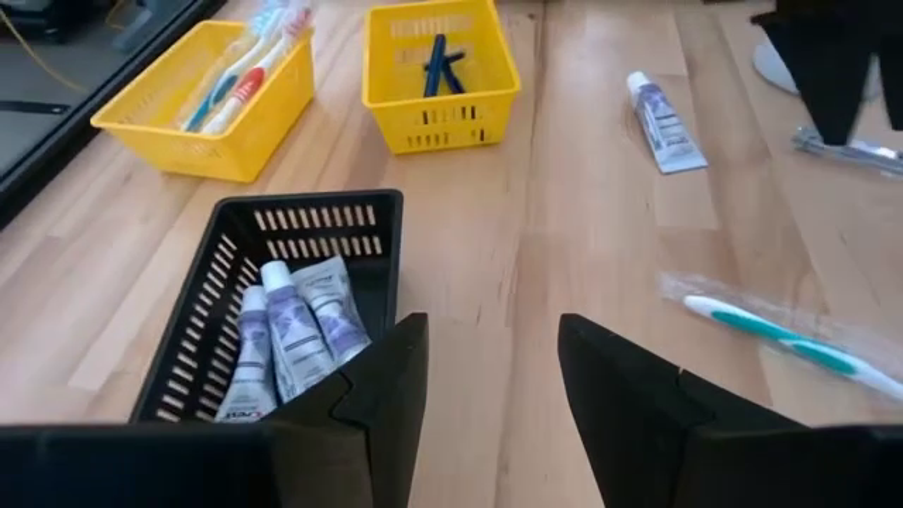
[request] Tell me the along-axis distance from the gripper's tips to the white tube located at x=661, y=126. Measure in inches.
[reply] approximately 11in
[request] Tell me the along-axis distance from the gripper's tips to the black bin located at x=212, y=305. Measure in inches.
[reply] approximately 5in
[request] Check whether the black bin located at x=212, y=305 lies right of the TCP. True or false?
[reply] false
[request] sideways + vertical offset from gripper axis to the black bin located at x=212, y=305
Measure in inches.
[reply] 6in left / 2in down
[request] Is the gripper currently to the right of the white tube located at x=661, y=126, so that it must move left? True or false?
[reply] false
